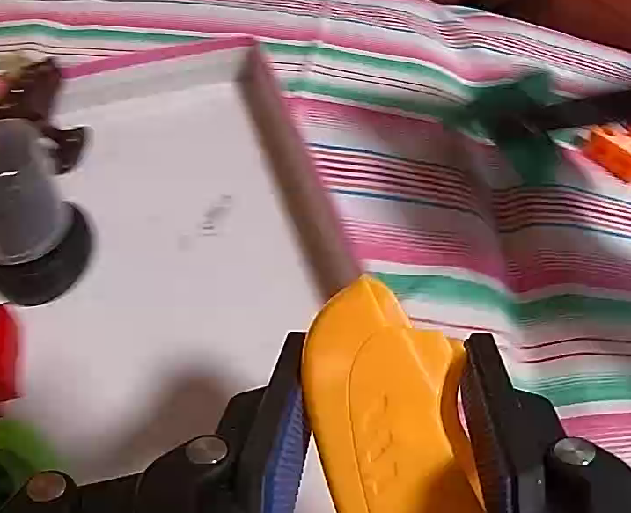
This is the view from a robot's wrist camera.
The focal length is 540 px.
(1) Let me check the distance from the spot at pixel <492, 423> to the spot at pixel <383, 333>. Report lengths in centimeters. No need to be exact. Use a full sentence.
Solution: The vector from the spot at pixel <492, 423> to the spot at pixel <383, 333> has a length of 3cm.
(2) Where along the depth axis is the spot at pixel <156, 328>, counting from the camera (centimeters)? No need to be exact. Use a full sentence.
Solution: The distance between the lens and the spot at pixel <156, 328> is 21cm.
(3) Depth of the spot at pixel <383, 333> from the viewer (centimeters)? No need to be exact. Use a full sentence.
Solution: From where the picture was taken, the spot at pixel <383, 333> is about 11cm away.
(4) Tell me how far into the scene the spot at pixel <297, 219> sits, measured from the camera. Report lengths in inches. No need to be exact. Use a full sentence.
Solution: The camera sees the spot at pixel <297, 219> at a depth of 10in.
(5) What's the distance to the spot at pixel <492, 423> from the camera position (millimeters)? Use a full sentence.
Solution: The z-distance from the camera to the spot at pixel <492, 423> is 84mm.
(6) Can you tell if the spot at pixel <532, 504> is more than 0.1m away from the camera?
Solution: no
